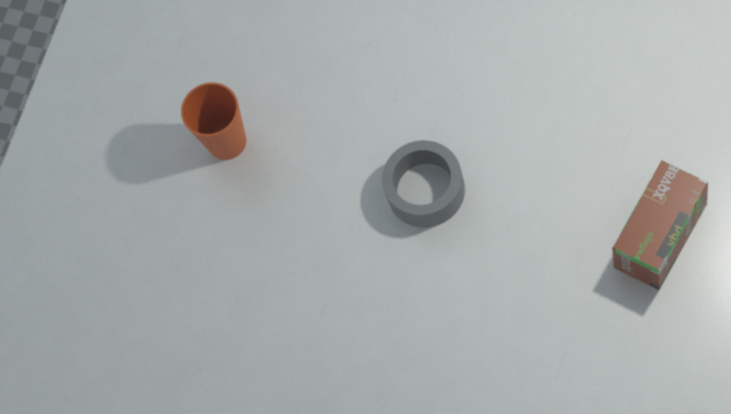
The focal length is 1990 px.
the cup @ (215, 119) z distance from camera = 8.8 feet
depth of the point at (653, 228) = 8.1 feet
lens-to-box @ (660, 224) distance = 8.1 feet
lens-to-point at (484, 13) distance = 8.8 feet
lens-to-point at (291, 272) distance = 8.5 feet
